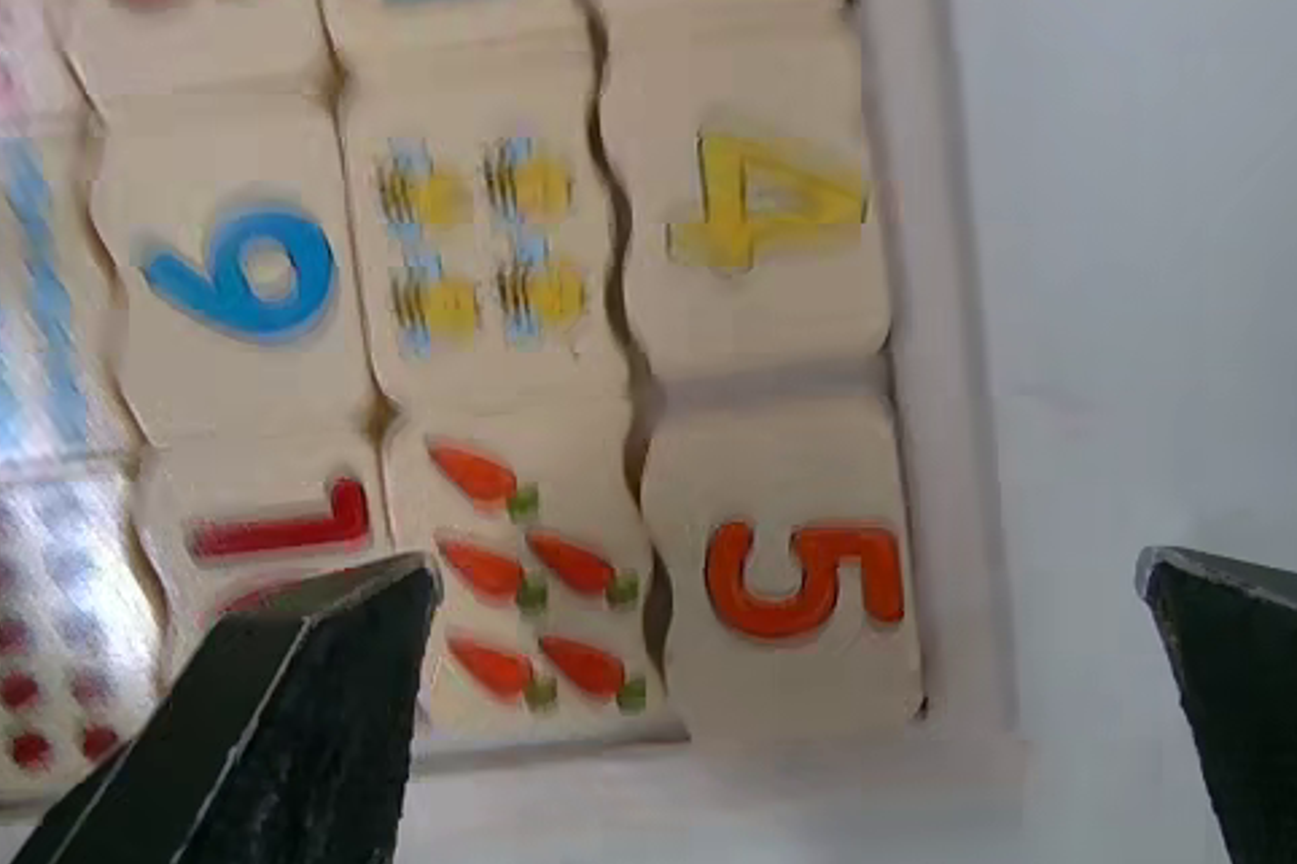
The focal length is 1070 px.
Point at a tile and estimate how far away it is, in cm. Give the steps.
Location: (776, 504)
Opposite edges: (762, 408), (801, 734)
Span in the image = √((801 - 762)² + (734 - 408)²) = 328 px
Actual span ≈ 3.8 cm
Depth = focal length · actual span / span in the image = 1070 · 3.8 / 328 = 12.4 cm
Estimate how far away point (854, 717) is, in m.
0.12
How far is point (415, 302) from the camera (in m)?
0.12
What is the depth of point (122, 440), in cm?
11.8
